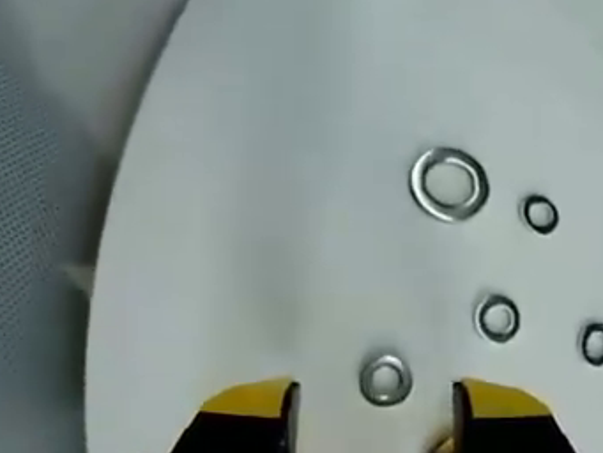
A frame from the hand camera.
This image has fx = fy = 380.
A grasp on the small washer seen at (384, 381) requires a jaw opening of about 2 centimetres.
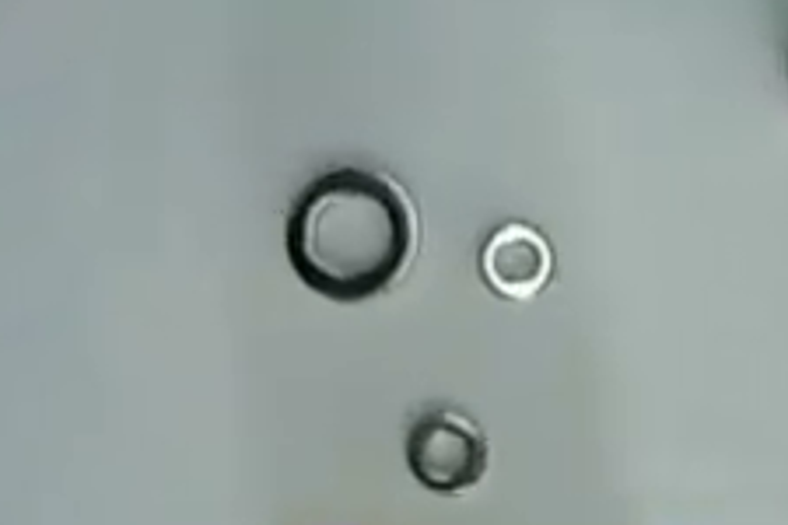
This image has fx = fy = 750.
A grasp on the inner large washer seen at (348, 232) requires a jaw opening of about 3 centimetres.
